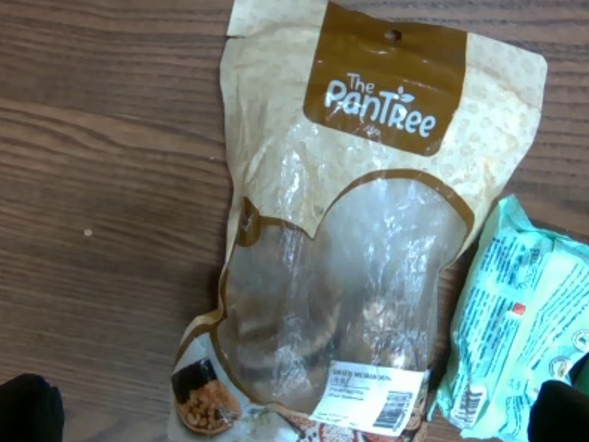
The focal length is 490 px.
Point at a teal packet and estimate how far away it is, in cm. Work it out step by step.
Pixel: (549, 289)
Endpoints: (473, 436), (571, 239)
Span in pixels = √((571 − 473)² + (436 − 239)²) = 220 px
Real span ≈ 11.0 cm
Depth = focal length × real span / span in pixels = 490 × 11.0 / 220 = 24.5 cm
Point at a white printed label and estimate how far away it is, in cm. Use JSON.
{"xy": [371, 393], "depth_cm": 22.9}
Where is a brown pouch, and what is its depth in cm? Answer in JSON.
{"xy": [384, 110], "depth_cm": 21.6}
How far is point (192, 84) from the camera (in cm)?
24.0
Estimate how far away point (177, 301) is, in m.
0.259
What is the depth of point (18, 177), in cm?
24.7
